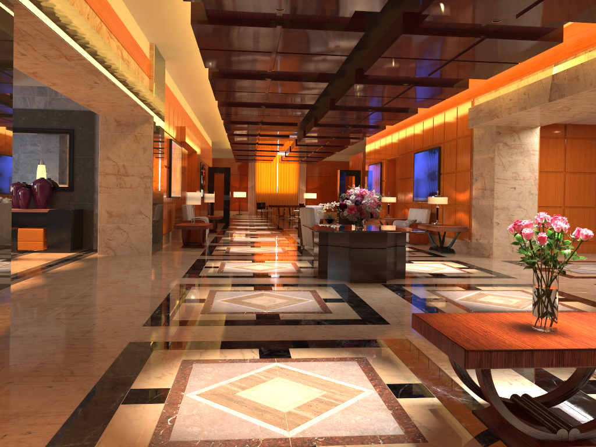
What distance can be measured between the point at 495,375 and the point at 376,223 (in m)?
16.7

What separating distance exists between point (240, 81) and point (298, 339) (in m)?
6.17

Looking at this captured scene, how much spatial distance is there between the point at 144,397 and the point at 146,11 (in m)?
7.03

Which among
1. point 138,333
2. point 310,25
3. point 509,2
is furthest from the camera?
point 310,25

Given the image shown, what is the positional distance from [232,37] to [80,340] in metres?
4.31

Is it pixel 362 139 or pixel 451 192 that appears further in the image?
pixel 362 139

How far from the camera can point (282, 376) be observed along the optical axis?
3402 mm

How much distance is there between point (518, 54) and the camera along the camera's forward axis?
7.35 metres

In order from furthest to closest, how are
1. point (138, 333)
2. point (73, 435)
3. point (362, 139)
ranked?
1. point (362, 139)
2. point (138, 333)
3. point (73, 435)

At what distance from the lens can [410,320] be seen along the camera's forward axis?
503 cm

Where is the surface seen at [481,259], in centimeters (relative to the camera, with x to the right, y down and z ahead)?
(373, 115, 1047)

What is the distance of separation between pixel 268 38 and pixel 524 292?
15.5 feet

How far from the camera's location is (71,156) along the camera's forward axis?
11.0 meters

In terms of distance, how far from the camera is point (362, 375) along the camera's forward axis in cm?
346

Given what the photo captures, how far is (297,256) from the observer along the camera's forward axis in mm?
10334

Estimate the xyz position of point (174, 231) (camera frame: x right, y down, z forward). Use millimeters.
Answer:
(-3387, 800, 14189)

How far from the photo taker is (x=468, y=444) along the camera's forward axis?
2503 millimetres

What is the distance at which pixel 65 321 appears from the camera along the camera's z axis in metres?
4.78

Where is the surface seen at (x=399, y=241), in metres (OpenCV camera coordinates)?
(1.51, 0.57, 7.68)

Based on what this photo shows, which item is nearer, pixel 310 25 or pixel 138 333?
pixel 138 333

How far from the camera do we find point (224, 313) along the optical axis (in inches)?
206

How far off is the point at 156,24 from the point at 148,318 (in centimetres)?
597
